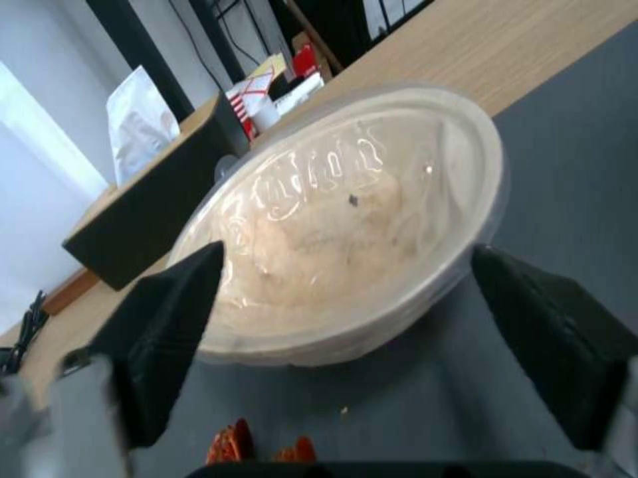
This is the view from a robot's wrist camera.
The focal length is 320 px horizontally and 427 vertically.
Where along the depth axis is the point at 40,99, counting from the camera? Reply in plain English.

The depth is 0.426 metres.

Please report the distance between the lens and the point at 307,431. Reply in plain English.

Somewhere near 0.183 metres.

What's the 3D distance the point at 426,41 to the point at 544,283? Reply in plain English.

Just about 0.336 metres.

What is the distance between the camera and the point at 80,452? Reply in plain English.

That's 0.060 metres.

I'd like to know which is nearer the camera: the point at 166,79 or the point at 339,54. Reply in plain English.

I'd say the point at 166,79.

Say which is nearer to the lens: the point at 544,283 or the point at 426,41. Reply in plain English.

It's the point at 544,283.

